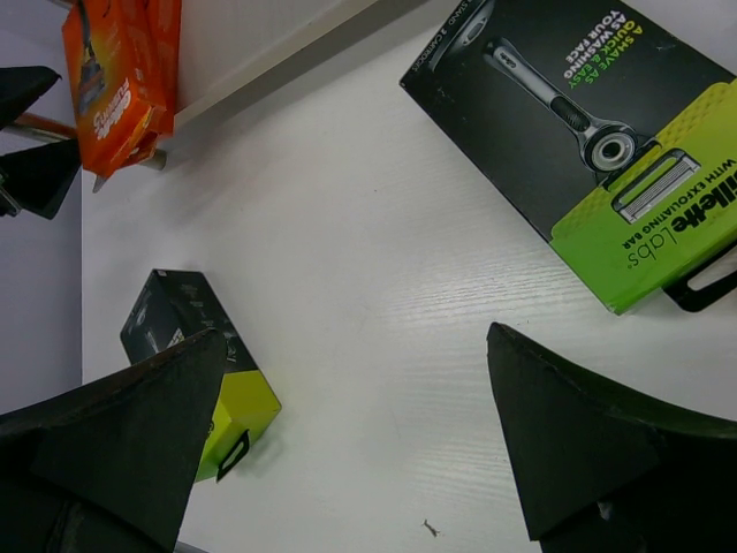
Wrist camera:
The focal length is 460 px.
To reach the horizontal middle of the picture, the orange cardboard Gillette razor box located at column 116, row 86 must slide right.
Pushing the orange cardboard Gillette razor box located at column 116, row 86 to the black-and-lime box located at column 594, row 118 moves it, in depth from the camera, closer
On the horizontal axis of the image, the black-and-lime box located at column 594, row 118 is positioned relative to the gripper on the right.
